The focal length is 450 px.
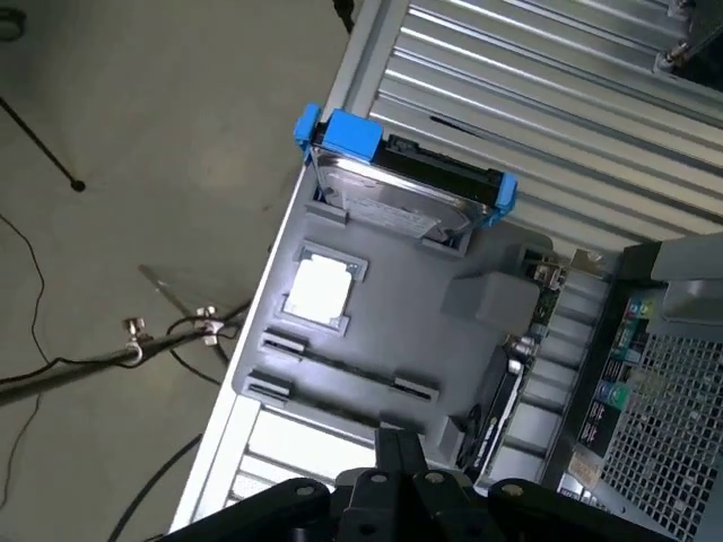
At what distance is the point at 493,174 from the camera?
0.729 feet

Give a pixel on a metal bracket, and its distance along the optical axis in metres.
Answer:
(504,399), 0.290 metres

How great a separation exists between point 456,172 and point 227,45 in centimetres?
128.5

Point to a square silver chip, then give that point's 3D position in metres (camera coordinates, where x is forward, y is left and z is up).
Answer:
[319,287], at (0.354, 0.033, -0.009)

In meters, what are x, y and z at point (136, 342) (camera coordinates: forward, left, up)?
(0.547, 0.278, -0.082)

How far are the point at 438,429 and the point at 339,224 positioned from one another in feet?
0.616

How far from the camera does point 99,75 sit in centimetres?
125.8

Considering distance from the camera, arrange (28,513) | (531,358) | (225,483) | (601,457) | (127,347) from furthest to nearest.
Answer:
1. (28,513)
2. (127,347)
3. (225,483)
4. (601,457)
5. (531,358)

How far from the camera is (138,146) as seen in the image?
49.17 inches

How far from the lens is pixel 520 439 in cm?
37.1

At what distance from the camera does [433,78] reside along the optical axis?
1.261 ft

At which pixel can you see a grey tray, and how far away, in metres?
(418, 299), 0.369 metres

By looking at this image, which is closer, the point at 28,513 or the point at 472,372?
the point at 472,372

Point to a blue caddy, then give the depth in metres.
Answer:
(397,182), 0.225 metres

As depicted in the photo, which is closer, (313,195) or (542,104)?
(313,195)

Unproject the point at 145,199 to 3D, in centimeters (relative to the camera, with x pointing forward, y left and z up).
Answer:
(124.1, 60.5, 21.6)

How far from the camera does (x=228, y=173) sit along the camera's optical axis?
4.095 feet

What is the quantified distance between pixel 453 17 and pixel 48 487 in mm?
1503

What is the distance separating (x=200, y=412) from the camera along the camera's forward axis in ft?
4.006

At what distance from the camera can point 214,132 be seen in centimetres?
125.4

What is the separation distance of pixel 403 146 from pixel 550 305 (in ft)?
0.482
